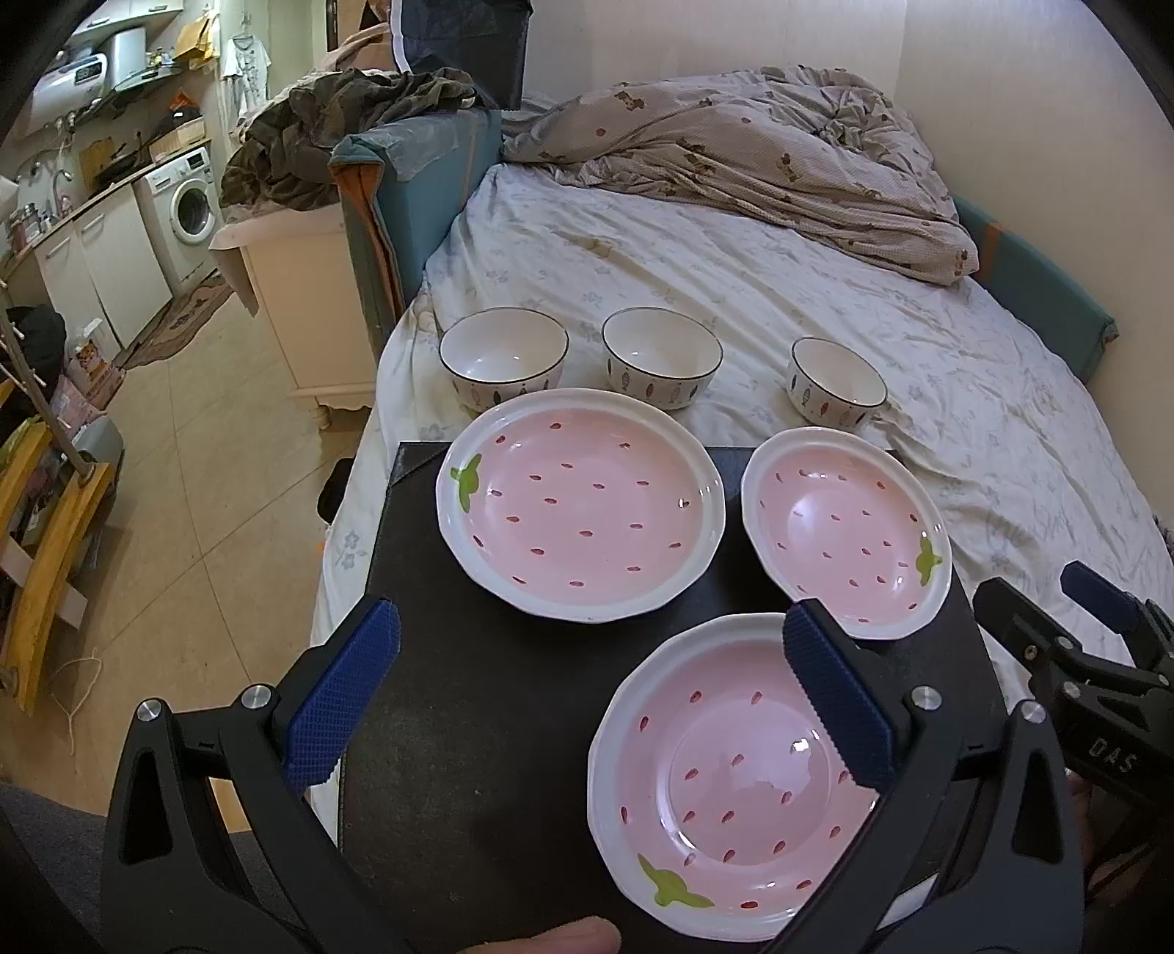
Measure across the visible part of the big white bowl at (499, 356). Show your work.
Actual size ≈ 10.9 cm
Edges: (449, 372), (565, 332)
Size in pixels = √((565 - 449)² + (372 - 332)²) = 123 px
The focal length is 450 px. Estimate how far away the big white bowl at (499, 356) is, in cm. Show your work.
Depth = focal length · actual size / size in pixels = 450 · 10.9 / 123 = 39.9 cm
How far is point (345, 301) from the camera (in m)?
0.688
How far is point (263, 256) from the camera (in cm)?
59.0
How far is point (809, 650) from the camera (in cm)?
8.7
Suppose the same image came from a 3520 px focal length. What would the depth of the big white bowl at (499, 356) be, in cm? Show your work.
Depth = focal length · actual size / size in pixels = 3520 · 10.9 / 123 = 311.9 cm
